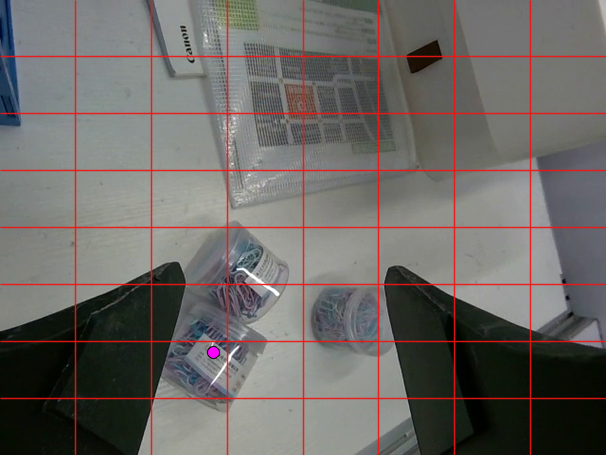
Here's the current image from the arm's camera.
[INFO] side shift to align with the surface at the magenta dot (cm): 5 to the left
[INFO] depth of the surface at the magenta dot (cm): 24
